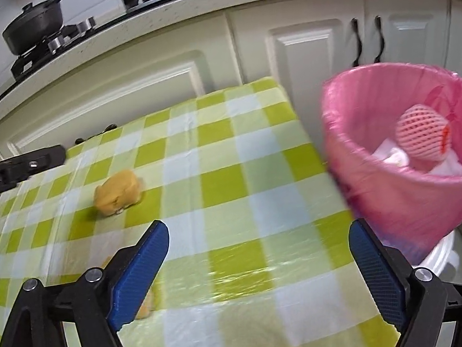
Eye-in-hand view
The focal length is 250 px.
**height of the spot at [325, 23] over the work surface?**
approx. 8.6 cm

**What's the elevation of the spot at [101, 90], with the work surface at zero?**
approx. 8.5 cm

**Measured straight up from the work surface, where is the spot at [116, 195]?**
approx. 3.0 cm

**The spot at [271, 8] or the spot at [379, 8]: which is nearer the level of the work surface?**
the spot at [379, 8]

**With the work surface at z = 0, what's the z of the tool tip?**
approx. 11.1 cm

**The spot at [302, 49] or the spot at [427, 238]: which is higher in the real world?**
the spot at [302, 49]

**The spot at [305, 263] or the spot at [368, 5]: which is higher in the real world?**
the spot at [368, 5]

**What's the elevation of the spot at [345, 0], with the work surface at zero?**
approx. 13.3 cm

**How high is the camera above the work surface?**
approx. 22.5 cm

